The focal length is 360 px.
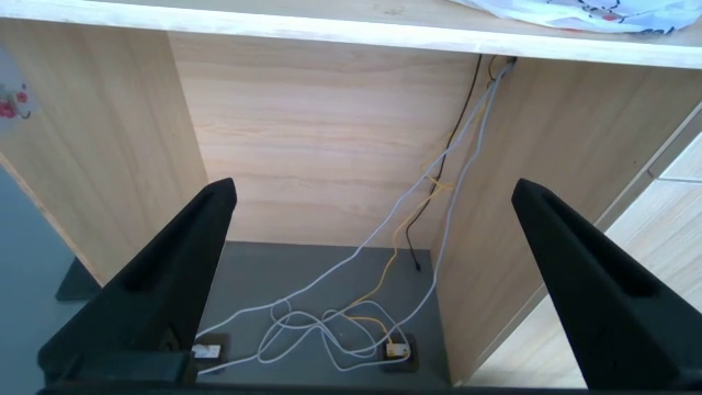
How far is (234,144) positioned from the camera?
3.481ft

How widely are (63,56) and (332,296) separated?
960 millimetres

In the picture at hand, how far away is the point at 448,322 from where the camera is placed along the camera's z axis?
116.5 cm

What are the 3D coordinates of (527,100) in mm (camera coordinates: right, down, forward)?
(363, -211, 755)

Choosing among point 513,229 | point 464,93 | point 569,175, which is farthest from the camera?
point 464,93

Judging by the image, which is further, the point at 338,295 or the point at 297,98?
the point at 338,295

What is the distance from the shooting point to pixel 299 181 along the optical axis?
1.16 meters

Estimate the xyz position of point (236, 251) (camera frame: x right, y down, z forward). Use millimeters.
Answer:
(-420, 180, 1344)

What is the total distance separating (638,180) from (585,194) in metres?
0.10

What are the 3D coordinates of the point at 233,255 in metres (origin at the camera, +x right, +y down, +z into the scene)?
(-0.428, 0.190, 1.333)

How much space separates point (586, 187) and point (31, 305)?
1525 mm

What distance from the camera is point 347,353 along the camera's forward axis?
3.725 ft

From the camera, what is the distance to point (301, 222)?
1302 mm

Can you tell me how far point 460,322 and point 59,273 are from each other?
1.30 metres

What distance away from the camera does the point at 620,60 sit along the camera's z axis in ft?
1.01

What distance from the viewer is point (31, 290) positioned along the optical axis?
117.9 centimetres

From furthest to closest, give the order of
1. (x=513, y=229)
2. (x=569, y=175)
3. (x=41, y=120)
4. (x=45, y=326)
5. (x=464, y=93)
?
(x=45, y=326), (x=464, y=93), (x=513, y=229), (x=569, y=175), (x=41, y=120)

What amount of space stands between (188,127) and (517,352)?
100.2 centimetres

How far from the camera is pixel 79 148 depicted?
59.3 cm

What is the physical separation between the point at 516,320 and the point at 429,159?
1.648 feet

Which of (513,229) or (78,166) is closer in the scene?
(78,166)

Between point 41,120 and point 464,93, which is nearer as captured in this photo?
point 41,120

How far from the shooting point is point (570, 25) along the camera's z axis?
0.31 meters
